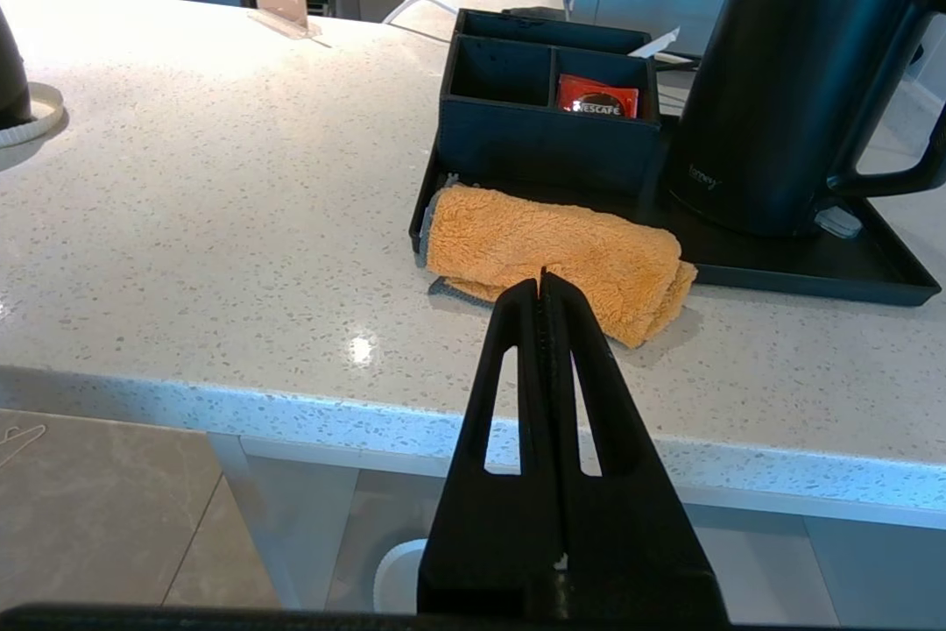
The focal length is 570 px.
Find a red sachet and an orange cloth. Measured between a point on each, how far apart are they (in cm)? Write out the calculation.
Red sachet: at (586, 97), depth ≈ 45.0 cm
Orange cloth: at (501, 235), depth ≈ 32.0 cm
Gap in the image plane ≈ 14.6 cm
Depth gap = 45.0 - 32.0 = 13.0 cm
Straight-line distance = √(gap in the image plane² + depth gap²) = √(14.6² + 13.0²) = 19.5 cm
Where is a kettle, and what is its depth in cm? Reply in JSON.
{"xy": [804, 62], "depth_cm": 34.2}
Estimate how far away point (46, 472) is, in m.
1.095
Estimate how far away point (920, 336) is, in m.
0.362
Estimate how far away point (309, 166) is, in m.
0.431
